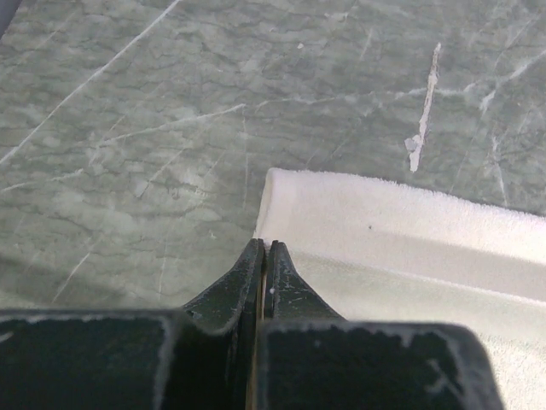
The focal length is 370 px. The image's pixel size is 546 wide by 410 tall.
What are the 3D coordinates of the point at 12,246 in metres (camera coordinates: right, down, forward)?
(-0.146, 0.023, 0.210)

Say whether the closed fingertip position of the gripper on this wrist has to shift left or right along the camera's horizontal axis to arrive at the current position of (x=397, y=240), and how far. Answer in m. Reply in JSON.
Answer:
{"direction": "right", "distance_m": 0.076}

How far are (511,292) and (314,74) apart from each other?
18.6 centimetres

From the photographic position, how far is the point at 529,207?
0.788 ft

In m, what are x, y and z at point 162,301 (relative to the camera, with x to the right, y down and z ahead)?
(-0.062, 0.055, 0.208)

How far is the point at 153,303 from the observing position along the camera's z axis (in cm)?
20.8

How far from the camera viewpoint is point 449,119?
251 millimetres

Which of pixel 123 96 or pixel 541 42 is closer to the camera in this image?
pixel 123 96

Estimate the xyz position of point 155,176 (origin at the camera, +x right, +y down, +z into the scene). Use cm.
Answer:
(-7.1, -1.7, 22.6)

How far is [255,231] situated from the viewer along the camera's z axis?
0.715 ft

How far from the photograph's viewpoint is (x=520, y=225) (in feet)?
0.75

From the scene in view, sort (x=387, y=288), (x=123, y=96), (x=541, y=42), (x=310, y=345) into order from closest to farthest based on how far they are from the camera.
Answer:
(x=310, y=345)
(x=387, y=288)
(x=123, y=96)
(x=541, y=42)

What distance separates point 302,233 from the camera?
21.5 centimetres

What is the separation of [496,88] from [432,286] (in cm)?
15.6

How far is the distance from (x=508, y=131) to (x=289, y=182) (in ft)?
0.54

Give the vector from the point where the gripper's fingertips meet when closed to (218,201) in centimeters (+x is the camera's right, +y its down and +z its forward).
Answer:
(-3.1, -2.1, 7.5)

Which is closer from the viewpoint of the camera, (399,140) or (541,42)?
(399,140)

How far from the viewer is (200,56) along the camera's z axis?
247 millimetres

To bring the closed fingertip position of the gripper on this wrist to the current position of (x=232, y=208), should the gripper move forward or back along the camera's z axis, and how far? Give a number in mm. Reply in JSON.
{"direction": "forward", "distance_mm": 75}

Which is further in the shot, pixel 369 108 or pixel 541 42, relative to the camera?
pixel 541 42

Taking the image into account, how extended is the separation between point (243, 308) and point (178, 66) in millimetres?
206

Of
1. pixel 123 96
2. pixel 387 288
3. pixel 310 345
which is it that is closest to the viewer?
pixel 310 345

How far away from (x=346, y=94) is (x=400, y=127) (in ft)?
0.14

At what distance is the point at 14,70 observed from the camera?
23.5 cm

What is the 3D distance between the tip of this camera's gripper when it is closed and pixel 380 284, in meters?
0.10

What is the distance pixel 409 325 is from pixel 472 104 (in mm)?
269

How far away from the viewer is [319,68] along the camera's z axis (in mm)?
252
